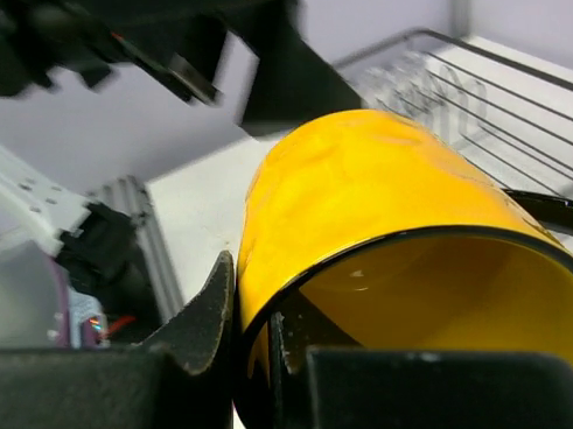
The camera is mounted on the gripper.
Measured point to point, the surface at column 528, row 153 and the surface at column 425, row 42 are 42 cm apart.
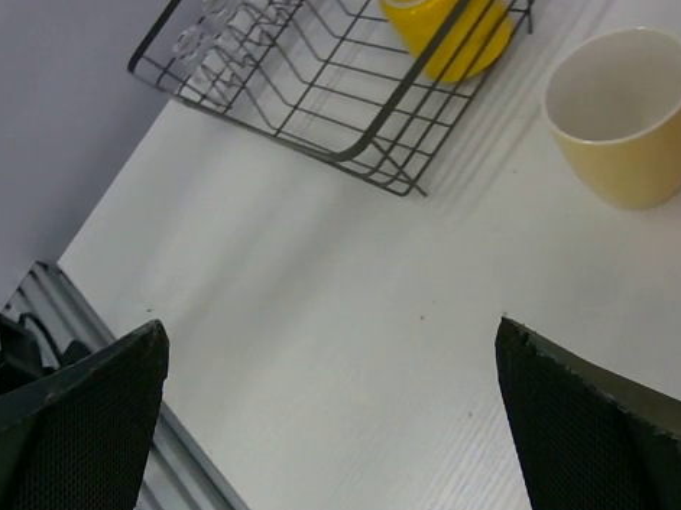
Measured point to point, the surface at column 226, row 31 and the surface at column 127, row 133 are 28 cm apart.
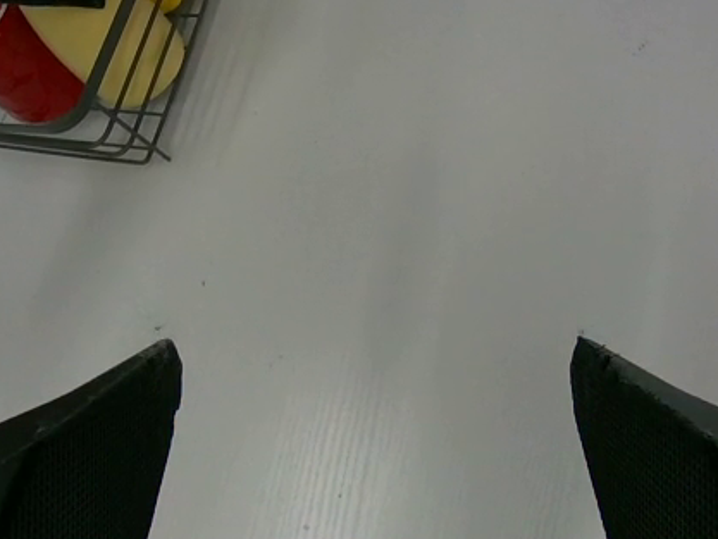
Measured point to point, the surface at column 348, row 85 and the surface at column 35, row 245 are 28 cm apart.
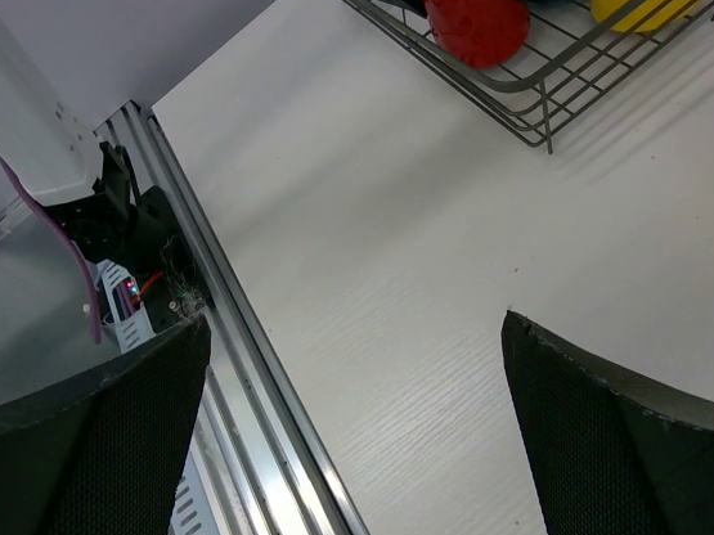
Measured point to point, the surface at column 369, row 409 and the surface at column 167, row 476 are 29 cm apart.
